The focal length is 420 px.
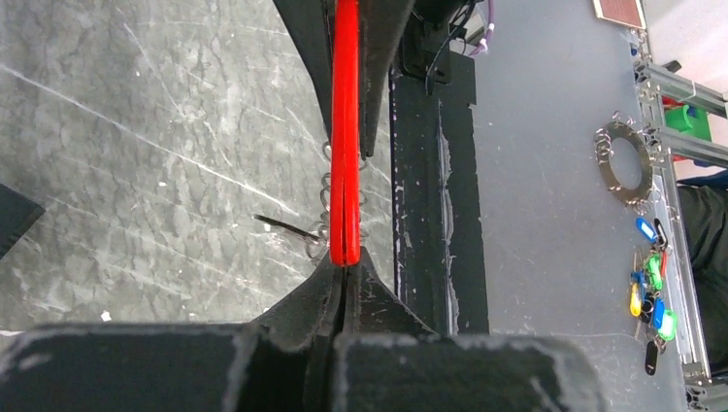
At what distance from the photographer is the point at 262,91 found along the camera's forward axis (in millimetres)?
408

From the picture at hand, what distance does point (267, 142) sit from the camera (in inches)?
15.81

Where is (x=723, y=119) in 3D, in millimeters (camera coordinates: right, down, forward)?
(736, -178, 839)

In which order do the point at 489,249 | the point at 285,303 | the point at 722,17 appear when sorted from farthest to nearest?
the point at 722,17 > the point at 489,249 > the point at 285,303

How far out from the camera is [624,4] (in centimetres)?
75.1

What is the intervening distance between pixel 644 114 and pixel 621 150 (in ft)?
0.390

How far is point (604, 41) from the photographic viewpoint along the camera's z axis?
0.706 meters

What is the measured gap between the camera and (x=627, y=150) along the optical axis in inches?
26.38

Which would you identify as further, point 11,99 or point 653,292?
point 653,292

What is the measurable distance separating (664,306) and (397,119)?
1.670 ft

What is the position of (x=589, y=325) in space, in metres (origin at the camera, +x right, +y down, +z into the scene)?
(0.301, 0.159, 0.553)

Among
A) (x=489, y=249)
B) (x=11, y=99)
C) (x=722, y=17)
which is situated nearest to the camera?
(x=11, y=99)

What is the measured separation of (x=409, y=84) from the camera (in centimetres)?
49.2

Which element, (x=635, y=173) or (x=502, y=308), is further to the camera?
(x=635, y=173)

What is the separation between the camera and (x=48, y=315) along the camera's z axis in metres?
0.302

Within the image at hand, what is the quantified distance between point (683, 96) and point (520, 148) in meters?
0.462

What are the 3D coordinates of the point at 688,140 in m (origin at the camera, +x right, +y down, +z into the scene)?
(0.583, -0.118, 0.737)

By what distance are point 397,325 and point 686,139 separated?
0.881 metres

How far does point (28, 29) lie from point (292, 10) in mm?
335

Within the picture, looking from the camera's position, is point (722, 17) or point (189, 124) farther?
point (722, 17)

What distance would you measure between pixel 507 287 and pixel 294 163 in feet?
0.950

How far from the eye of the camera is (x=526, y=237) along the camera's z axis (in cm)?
52.9

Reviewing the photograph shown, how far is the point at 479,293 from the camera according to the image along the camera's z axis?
18.76 inches
